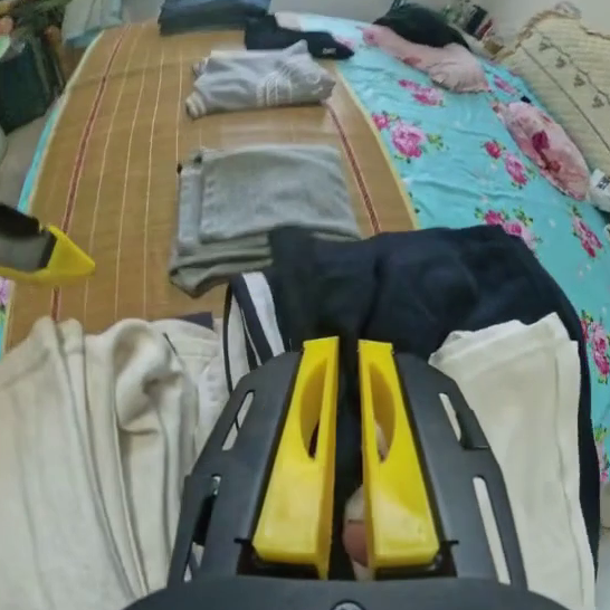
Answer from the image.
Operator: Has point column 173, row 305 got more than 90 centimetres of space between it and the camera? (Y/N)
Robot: N
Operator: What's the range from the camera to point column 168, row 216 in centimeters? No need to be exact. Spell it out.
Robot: fifty-two centimetres
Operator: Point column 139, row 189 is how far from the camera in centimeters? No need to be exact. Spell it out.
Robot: fifty-four centimetres
